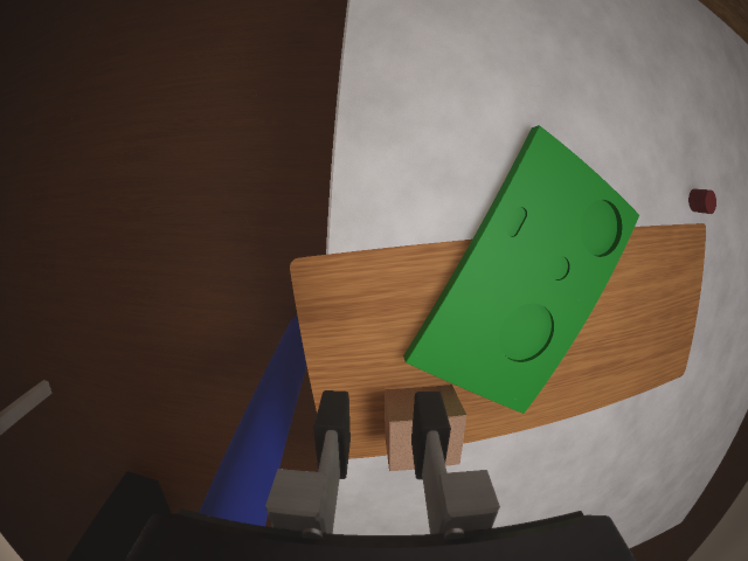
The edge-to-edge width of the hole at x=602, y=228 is 0.051m.
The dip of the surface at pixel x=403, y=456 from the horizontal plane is 0 degrees.
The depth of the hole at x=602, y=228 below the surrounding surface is 0.007m.
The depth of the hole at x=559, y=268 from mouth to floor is 0.003m.
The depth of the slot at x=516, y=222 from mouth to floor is 0.003m.
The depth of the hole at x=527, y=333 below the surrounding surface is 0.005m.
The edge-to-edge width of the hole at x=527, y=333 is 0.054m.
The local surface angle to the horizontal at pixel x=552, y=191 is 0 degrees.
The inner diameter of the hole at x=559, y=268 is 0.021m.
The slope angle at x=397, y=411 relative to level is 90 degrees.
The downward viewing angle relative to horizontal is 76 degrees.
